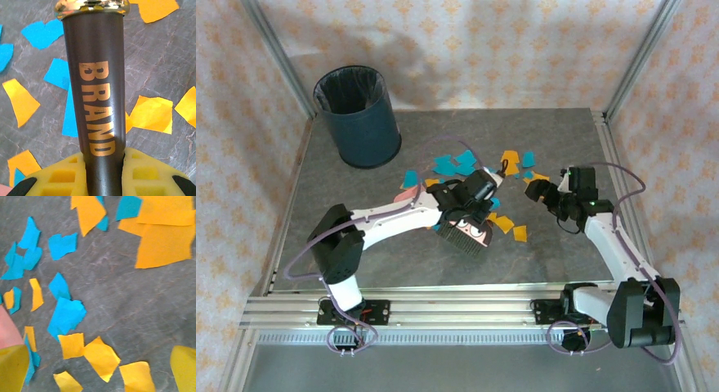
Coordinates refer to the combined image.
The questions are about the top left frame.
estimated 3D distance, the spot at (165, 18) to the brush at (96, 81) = 240 mm
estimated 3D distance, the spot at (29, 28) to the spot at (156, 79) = 206 mm
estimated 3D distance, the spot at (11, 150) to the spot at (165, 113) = 211 mm
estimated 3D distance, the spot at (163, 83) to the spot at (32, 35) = 209 mm
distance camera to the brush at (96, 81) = 60 mm
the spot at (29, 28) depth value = 251 mm
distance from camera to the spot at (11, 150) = 215 mm
